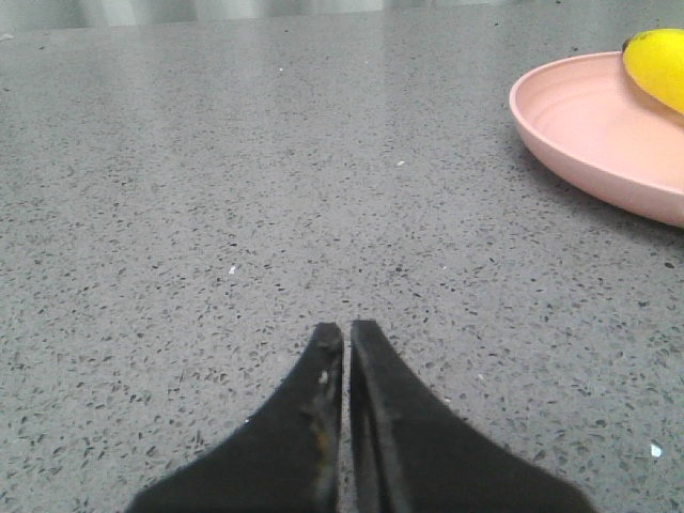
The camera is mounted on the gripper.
Operator: Depth of the point at (37, 456) from the viewer? No need to be exact. Say it as you would aloud.
Robot: Fifteen centimetres
Operator: What distance separates the point at (662, 291) from the camera? No need to be exact. Say it as you would aloud.
Robot: Twenty centimetres
Operator: Compute the norm of the vector from the point at (533, 135) to the point at (133, 211). No need to be exact. Say it as you would aloud.
Robot: Twenty centimetres
Operator: Which is closer: the point at (533, 135), the point at (507, 266)?
Robot: The point at (507, 266)
